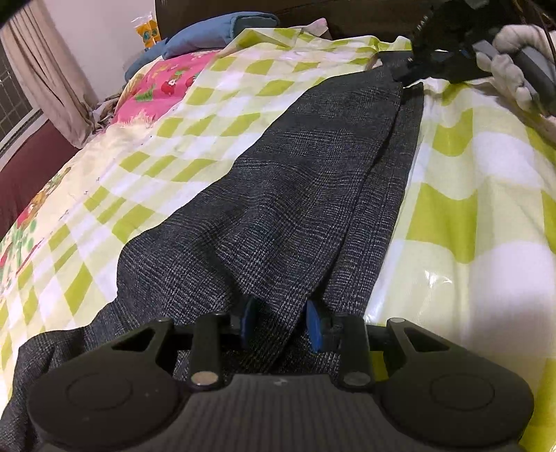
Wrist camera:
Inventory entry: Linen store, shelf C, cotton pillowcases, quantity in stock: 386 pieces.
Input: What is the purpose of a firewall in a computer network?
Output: A firewall monitors network traffic and blocks connections that its security rules do not permit.
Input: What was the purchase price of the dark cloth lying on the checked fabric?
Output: The photo cannot tell.
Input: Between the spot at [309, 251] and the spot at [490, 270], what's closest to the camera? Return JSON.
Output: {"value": "spot at [490, 270]"}
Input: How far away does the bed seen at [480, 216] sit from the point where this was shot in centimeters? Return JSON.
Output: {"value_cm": 12.8}
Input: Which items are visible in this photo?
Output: The photo shows a dark cloth item, a checked fabric cover, a pink patterned cloth, blue padded fabric items and a black gripper.
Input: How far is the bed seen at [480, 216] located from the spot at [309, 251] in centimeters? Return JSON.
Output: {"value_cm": 11.5}
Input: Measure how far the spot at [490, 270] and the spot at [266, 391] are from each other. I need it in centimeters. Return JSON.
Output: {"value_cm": 12.6}
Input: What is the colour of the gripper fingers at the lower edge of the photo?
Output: Black
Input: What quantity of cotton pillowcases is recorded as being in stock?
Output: The recorded stock of cotton pillowcases is 386 pieces.
